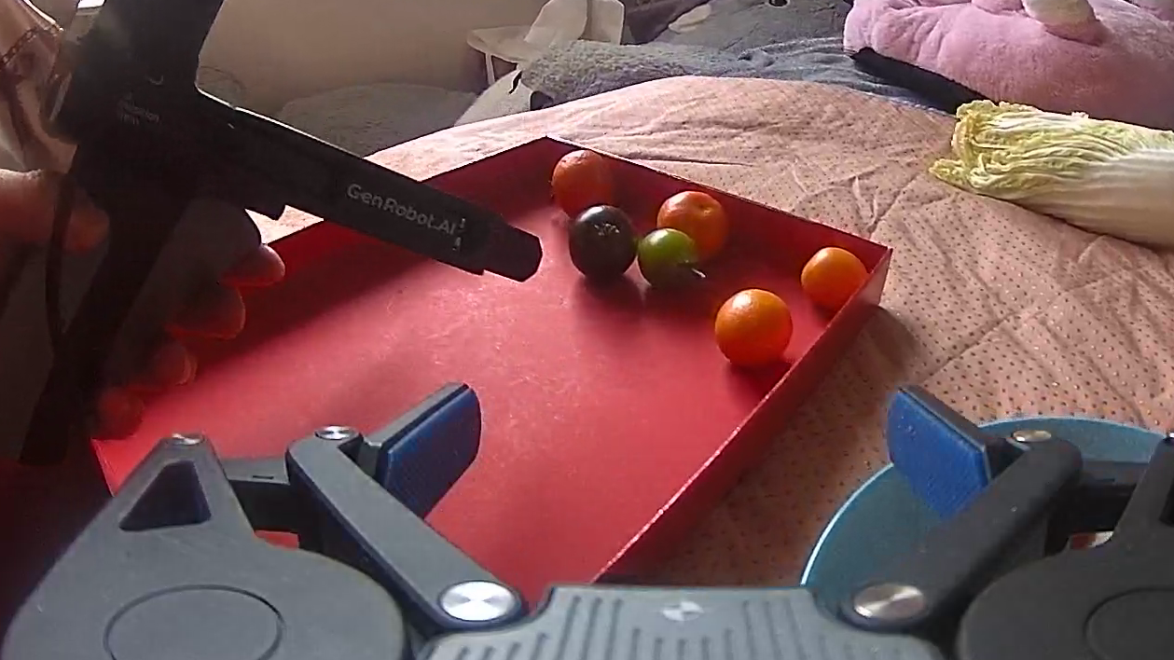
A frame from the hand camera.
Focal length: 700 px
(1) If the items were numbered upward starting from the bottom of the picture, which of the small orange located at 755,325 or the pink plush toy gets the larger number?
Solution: the pink plush toy
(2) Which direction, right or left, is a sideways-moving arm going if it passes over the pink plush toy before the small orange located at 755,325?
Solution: left
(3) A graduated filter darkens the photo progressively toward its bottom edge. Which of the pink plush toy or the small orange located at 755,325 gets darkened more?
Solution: the small orange
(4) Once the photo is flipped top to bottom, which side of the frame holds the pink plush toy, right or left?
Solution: right
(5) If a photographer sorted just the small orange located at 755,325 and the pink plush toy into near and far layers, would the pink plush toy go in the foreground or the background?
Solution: the background
